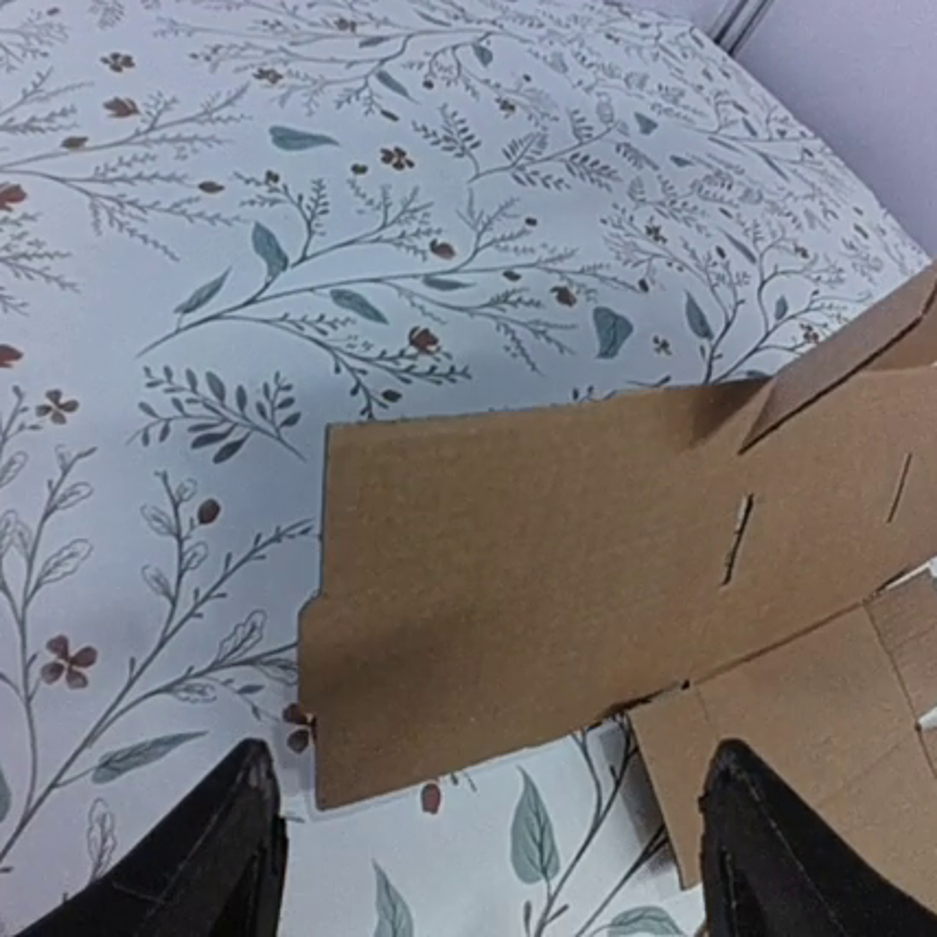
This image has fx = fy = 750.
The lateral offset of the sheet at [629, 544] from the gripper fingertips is 0.033 m right.
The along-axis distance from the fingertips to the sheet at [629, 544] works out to 0.082 m.
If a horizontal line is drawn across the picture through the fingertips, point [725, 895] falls below it.
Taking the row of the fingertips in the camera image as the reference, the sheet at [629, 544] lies above it.
